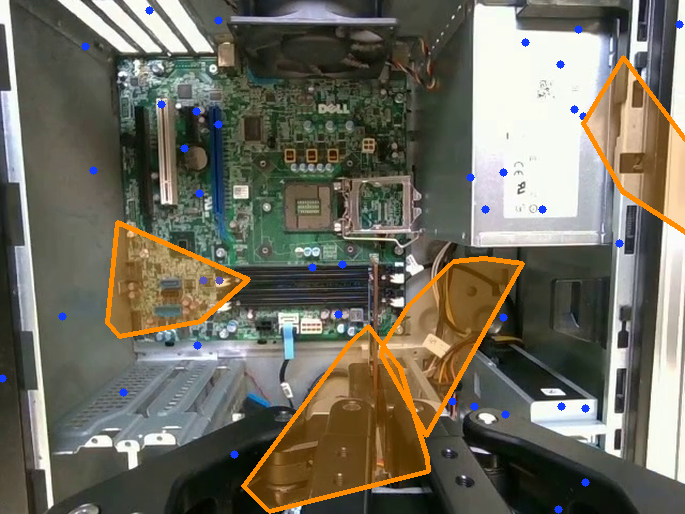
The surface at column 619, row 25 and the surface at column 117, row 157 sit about 36.6cm from each other.
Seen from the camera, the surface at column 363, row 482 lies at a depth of 7.8cm.
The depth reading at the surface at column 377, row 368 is 16.2cm.
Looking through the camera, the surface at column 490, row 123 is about 22.9cm away.
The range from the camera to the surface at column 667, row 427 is 23.5cm.
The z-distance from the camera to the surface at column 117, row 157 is 35.6cm.
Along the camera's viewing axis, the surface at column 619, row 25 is 22.3cm out.
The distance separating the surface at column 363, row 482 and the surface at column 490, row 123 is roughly 20.5cm.
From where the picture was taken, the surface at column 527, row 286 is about 37.6cm away.
